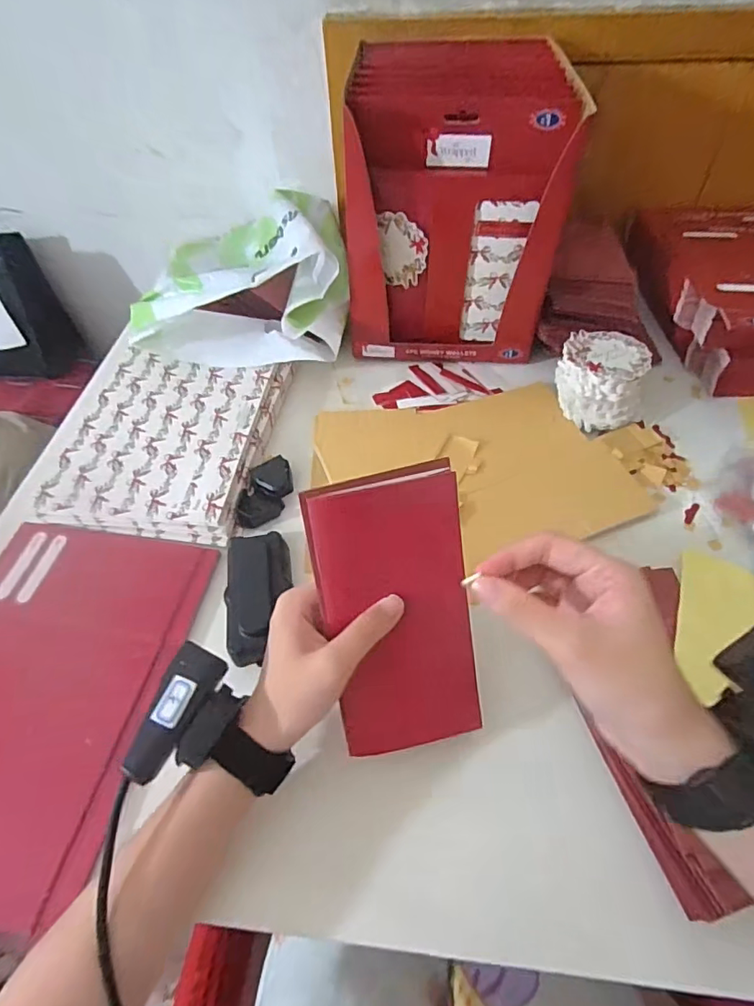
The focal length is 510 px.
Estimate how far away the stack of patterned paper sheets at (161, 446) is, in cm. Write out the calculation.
Opposite edges: (34, 516), (290, 369)
Actual span ≈ 29.7 cm
Span in the image = √((290 - 34)² + (516 - 369)²) = 295 px
Depth = focal length · actual span / span in the image = 510 · 29.7 / 295 = 51.3 cm
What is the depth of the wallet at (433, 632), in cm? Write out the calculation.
Opposite edges: (373, 476), (422, 745)
Actual span ≈ 16.4 cm
Span in the image = √((422 - 373)² + (745 - 476)²) = 273 px
Depth = focal length · actual span / span in the image = 510 · 16.4 / 273 = 30.6 cm
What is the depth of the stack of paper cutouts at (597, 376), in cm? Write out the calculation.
Opposite edges: (598, 331), (598, 434)
Actual span ≈ 10.3 cm
Span in the image = 434 - 331 = 103 px
Depth = focal length · actual span / span in the image = 510 · 10.3 / 103 = 51.0 cm
